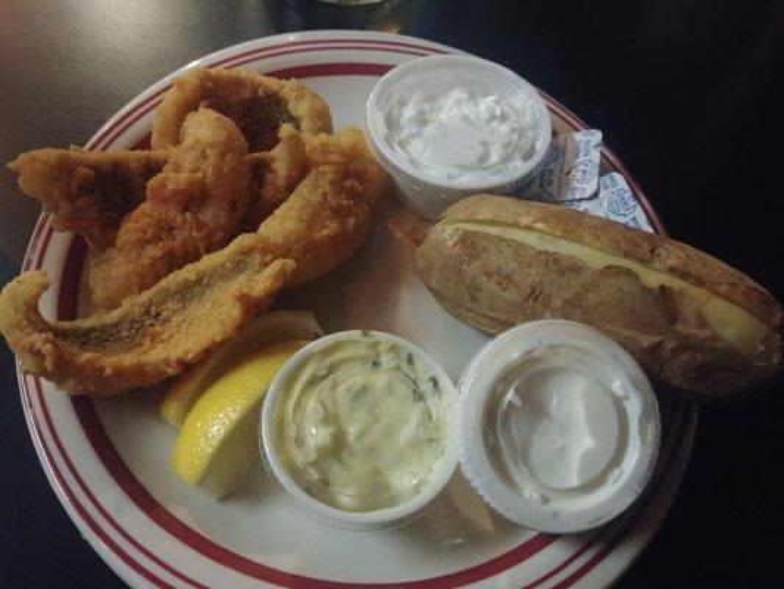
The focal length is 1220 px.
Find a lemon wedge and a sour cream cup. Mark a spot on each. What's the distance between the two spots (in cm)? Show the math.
Lemon wedge: pixel (228, 421), depth ≈ 41.2 cm
Sour cream cup: pixel (558, 426), depth ≈ 40.2 cm
Offset in the image plane ≈ 10.9 cm
Depth offset = 41.2 − 40.2 = 1.0 cm
Distance = √(offset in the image plane² + depth offset²) = √(10.9² + 1.0²) = 10.9 cm
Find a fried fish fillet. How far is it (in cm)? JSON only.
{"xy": [178, 211], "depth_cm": 44.5}
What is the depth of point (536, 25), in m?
0.594
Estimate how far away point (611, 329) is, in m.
0.417
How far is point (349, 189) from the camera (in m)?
0.468
